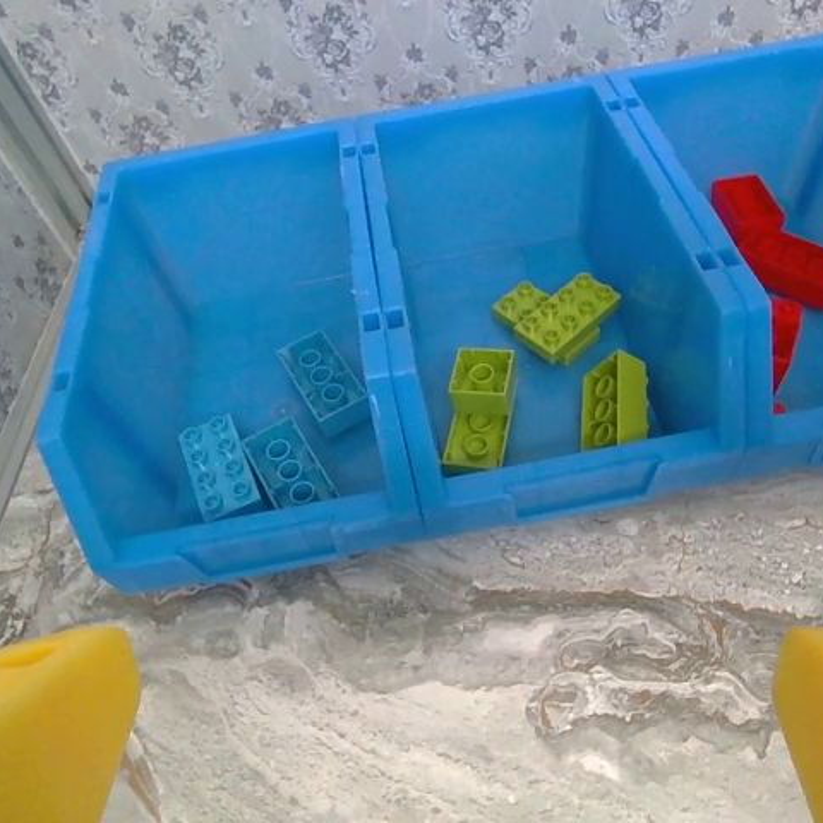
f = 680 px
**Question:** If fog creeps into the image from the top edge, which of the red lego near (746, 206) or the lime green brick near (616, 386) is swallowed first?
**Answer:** the red lego

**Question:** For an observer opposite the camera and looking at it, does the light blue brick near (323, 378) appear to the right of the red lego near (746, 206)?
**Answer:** yes

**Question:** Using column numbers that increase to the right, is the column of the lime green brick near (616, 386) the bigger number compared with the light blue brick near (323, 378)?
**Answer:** yes

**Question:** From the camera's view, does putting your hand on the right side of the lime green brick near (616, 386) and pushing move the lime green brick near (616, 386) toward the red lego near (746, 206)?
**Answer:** no

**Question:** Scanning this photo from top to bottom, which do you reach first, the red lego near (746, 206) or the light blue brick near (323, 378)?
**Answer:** the red lego

